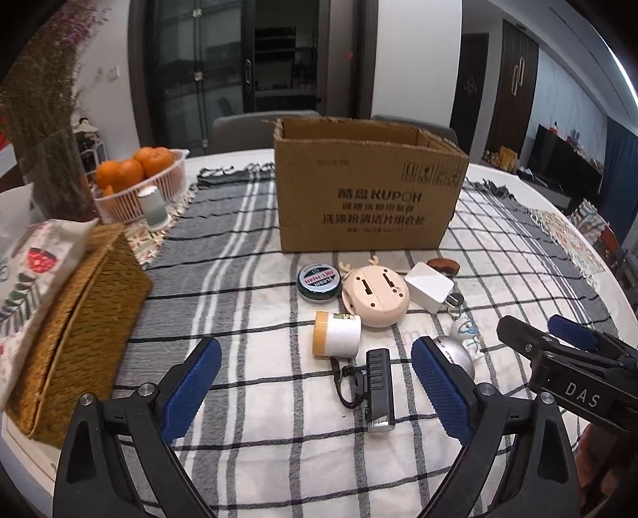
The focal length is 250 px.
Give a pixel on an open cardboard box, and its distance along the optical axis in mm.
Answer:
(371, 199), 267 mm

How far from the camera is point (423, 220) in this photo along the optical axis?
0.29 m

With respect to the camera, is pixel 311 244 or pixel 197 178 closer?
pixel 311 244

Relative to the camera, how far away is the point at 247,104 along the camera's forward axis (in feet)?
4.13

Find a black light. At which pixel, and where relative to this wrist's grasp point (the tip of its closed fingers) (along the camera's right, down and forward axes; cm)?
(379, 391), offset (5.0, 6.0, 4.2)

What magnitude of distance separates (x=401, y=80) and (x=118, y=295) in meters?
1.69

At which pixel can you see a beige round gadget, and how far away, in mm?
[377,297], 231 mm

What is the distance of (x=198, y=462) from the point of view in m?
0.14

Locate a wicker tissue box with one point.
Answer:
(76, 323)

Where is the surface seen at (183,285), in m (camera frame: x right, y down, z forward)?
(-0.167, 0.019, 0.276)

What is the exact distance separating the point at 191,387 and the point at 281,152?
0.22 m

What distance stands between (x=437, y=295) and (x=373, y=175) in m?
0.15

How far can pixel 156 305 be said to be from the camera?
252 mm

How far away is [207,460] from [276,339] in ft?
0.45

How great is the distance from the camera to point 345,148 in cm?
22.0

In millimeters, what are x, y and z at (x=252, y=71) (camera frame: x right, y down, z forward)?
(-397, -1239, 1106)

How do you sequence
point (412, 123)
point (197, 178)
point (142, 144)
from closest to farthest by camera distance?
point (197, 178)
point (412, 123)
point (142, 144)

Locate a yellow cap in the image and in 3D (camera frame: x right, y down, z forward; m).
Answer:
(321,334), at (0.004, 0.053, 0.199)

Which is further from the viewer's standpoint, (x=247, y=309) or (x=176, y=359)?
(x=247, y=309)

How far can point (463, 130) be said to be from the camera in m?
2.46

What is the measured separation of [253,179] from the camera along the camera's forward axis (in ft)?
1.64

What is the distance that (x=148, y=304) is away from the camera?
0.25m

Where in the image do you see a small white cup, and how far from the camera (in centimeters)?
(154, 207), 34.2 centimeters
